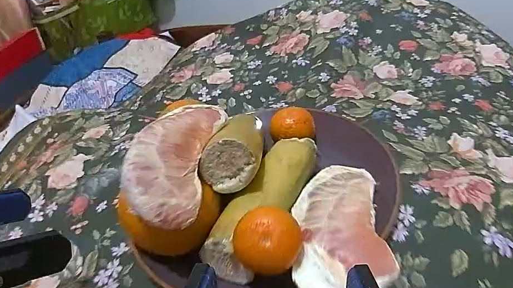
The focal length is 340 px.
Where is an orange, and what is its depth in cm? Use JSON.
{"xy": [265, 232], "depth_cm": 16.1}
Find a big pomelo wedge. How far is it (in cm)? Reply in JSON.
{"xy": [161, 182], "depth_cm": 17.0}
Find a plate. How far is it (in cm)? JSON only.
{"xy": [343, 142], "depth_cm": 26.6}
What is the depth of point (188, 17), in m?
1.537
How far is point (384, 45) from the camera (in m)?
0.453
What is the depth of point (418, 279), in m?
0.184
